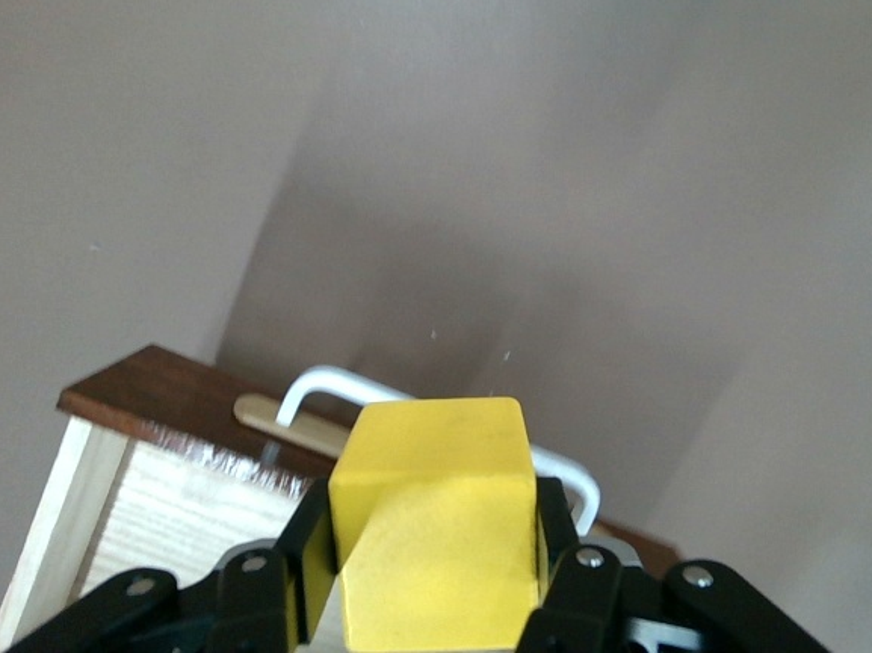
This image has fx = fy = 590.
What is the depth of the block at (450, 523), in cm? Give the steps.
Actual size ≈ 4.9 cm
Edge pixels: (331, 529), (539, 520)
Size in pixels = √((539 - 331)² + (529 - 520)²) = 208 px
Depth = focal length × actual size / size in pixels = 590 × 4.9 / 208 = 13.9 cm
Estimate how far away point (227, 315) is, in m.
0.407
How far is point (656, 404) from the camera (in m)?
0.439
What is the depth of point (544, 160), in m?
0.391
